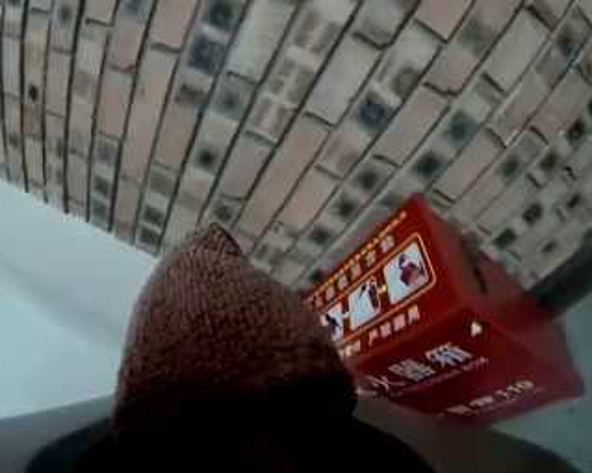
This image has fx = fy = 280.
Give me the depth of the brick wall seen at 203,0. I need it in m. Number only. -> 0.29
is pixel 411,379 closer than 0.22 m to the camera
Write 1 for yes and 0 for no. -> 0
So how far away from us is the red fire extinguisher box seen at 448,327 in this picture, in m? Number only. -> 0.31
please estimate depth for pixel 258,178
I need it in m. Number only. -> 0.45
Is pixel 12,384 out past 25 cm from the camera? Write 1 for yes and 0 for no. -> 1
